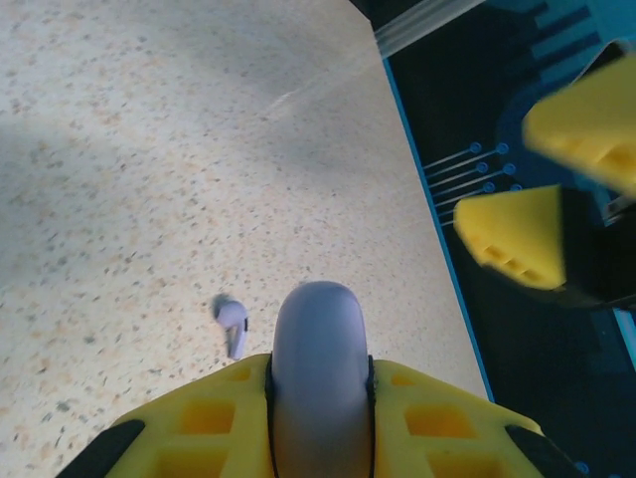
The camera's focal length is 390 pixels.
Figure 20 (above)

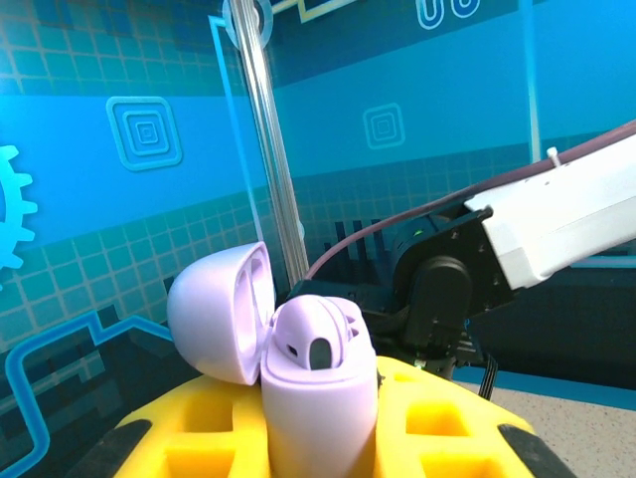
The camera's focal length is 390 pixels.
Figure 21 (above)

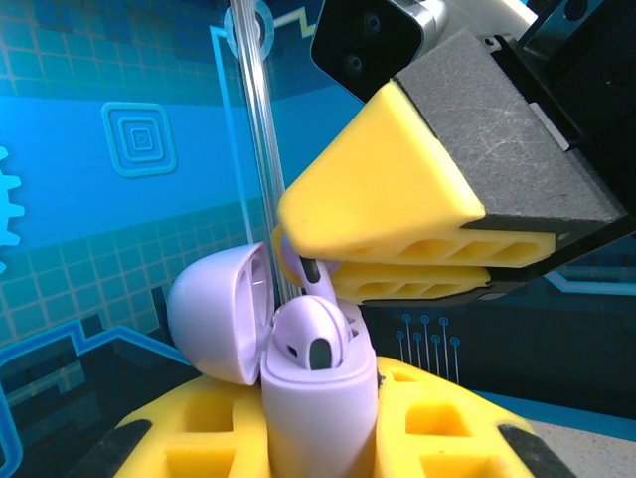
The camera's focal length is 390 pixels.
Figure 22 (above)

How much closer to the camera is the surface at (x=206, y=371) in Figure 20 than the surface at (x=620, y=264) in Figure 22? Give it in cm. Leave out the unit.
35.8

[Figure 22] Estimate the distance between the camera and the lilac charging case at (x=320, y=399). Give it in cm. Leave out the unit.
5.8

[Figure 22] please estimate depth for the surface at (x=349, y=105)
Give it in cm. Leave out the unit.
73.1

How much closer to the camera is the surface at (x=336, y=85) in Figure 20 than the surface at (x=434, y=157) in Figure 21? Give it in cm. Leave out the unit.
20.8

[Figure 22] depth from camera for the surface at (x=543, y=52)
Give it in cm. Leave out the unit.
11.0

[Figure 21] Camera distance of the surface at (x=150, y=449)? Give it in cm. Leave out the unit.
6.0

